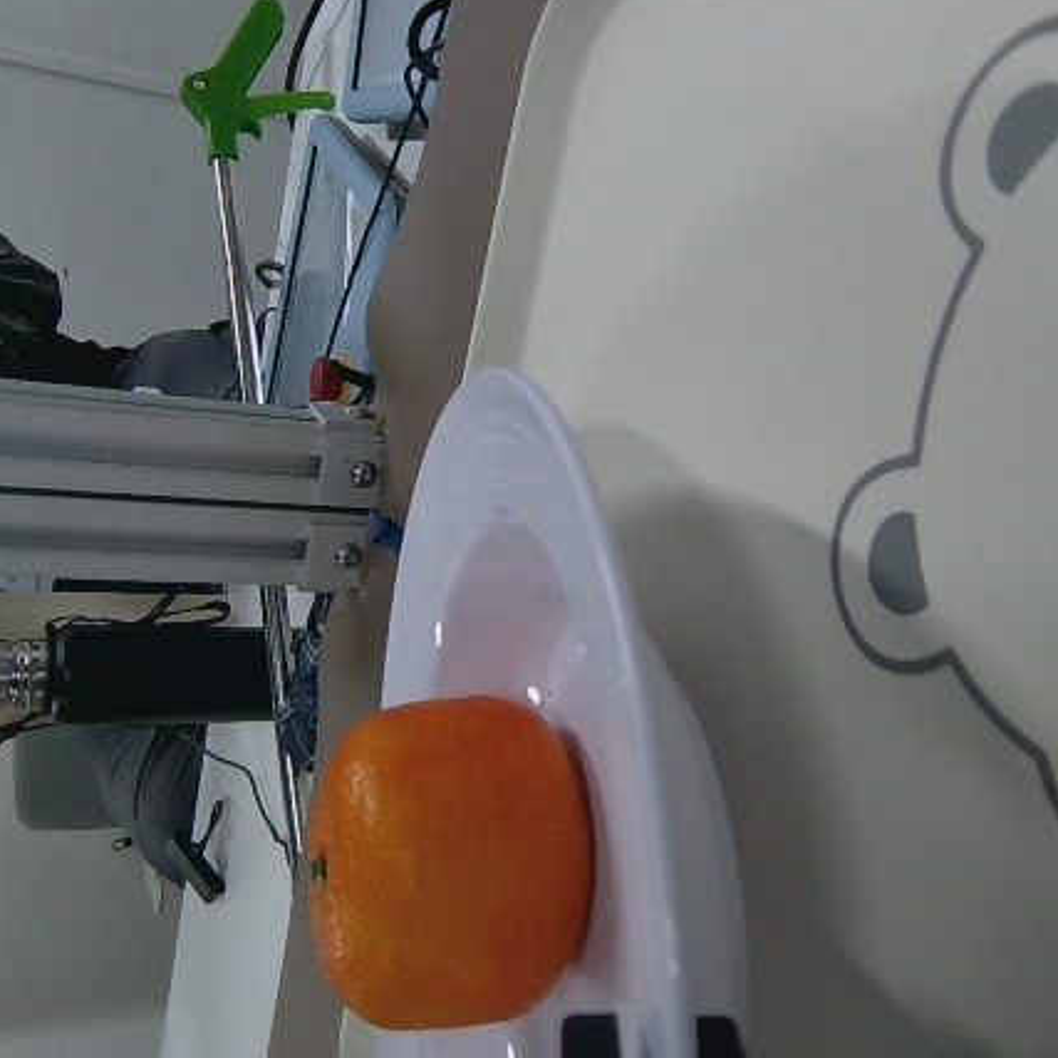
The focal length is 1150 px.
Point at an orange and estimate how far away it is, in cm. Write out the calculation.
Location: (452, 816)
Edge pixels: (309, 869), (594, 856)
Apparent size = sqrt((594 - 309)^2 + (869 - 856)^2) = 285 px
Physical size: about 5.1 cm
Distance from the camera = focal length * physical size / apparent size = 1150 * 5.1 / 285 = 20.6 cm
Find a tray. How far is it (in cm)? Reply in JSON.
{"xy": [913, 258], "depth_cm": 19.2}
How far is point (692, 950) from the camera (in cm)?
14.4
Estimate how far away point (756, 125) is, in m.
0.23
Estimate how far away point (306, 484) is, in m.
0.42
